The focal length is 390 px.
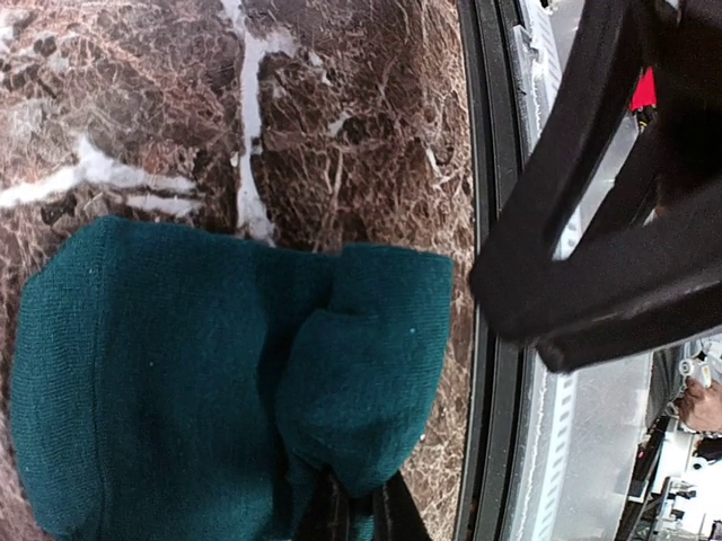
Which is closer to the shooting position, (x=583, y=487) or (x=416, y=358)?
(x=416, y=358)

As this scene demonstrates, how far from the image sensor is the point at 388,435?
0.250 ft

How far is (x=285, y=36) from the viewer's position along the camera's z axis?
99 millimetres

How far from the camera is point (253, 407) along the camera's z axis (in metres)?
0.083

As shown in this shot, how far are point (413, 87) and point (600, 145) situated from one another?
0.311 feet

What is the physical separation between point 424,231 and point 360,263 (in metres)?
0.059

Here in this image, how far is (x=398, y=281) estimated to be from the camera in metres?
0.080

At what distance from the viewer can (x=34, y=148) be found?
0.197 feet

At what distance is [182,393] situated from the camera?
2.87 inches

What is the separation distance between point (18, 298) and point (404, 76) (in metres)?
0.137

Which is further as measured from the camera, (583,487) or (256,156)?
(583,487)

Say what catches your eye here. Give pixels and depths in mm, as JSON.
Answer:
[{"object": "dark teal-green socks", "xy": [192, 372], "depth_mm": 75}]

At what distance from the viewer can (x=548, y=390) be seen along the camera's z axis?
0.190 meters

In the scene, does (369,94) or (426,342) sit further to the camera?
(369,94)

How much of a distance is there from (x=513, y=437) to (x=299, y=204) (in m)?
0.159

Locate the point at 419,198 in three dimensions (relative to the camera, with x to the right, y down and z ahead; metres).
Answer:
(0.023, -0.025, 0.131)

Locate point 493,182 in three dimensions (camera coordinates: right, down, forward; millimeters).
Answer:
(64, -41, 164)

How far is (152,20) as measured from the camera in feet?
0.245
